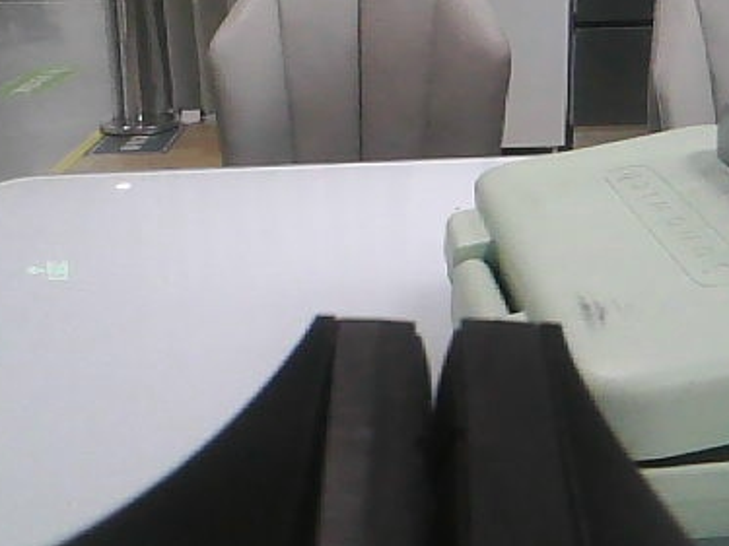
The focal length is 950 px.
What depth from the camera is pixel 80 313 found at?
0.65 metres

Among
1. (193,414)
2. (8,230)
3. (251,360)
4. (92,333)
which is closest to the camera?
(193,414)

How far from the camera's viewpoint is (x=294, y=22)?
158.4 cm

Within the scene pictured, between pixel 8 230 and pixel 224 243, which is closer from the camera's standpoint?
pixel 224 243

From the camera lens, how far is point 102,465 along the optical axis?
0.49m

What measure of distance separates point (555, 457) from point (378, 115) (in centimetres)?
157.0

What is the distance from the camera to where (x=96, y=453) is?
0.50 meters

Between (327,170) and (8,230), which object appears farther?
(327,170)

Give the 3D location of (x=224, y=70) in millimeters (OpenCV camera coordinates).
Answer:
(-223, -322, 1516)

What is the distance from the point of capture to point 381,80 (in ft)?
5.30

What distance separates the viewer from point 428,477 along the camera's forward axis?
0.09 metres

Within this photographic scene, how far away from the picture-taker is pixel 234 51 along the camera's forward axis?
1.52 m

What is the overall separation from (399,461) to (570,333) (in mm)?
304

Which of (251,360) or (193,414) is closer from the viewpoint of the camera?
(193,414)

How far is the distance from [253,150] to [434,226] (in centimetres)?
85.0

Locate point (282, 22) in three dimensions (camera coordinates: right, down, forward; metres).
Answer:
(-0.138, -0.419, 1.579)

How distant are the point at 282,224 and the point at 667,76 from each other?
713 millimetres

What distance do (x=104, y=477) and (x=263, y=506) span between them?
426 mm

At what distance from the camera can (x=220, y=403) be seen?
1.767ft

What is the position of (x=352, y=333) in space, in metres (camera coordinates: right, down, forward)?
(-0.001, 0.007, 0.114)

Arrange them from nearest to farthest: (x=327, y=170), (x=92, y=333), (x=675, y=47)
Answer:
(x=92, y=333) → (x=327, y=170) → (x=675, y=47)

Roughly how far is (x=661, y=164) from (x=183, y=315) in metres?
0.32

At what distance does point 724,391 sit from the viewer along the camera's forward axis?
34.7cm
